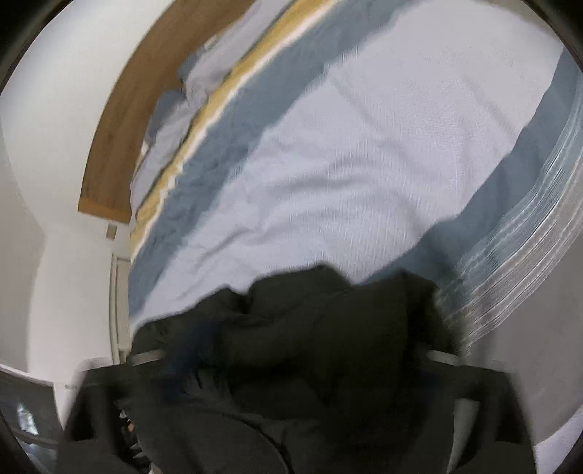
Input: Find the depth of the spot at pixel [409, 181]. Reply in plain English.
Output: Somewhere near 18.2 cm.
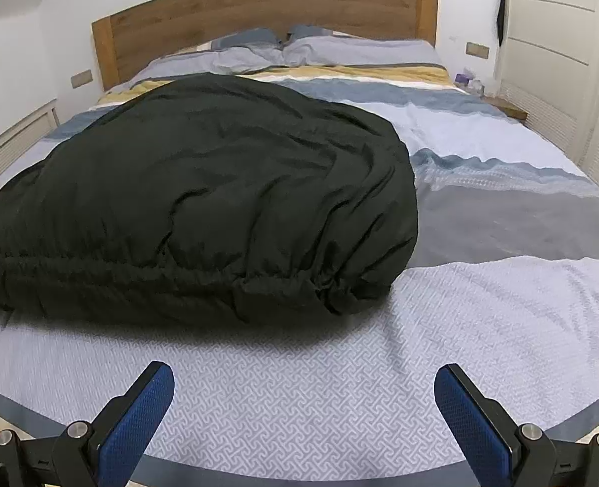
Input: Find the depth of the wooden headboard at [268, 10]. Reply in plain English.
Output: Somewhere near 124.2 cm.
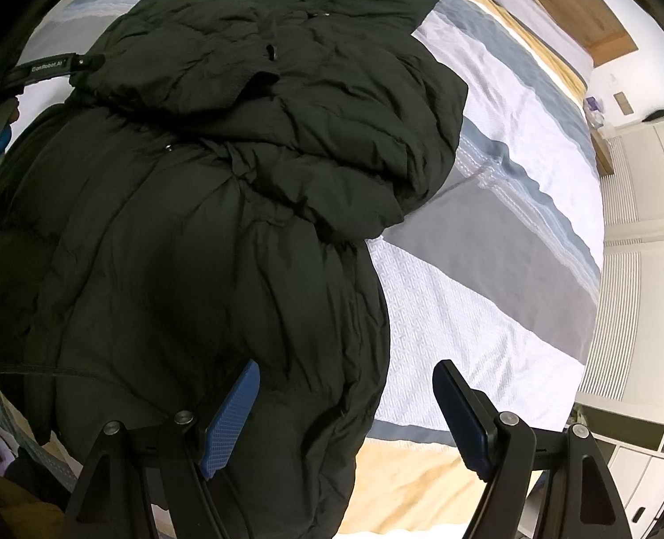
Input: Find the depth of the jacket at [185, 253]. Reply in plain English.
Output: Somewhere near 17.2 cm.
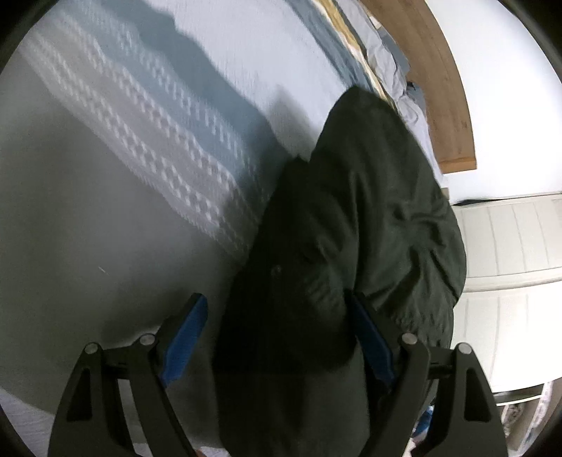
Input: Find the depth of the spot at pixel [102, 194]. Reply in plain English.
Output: Somewhere near 8.3 cm.
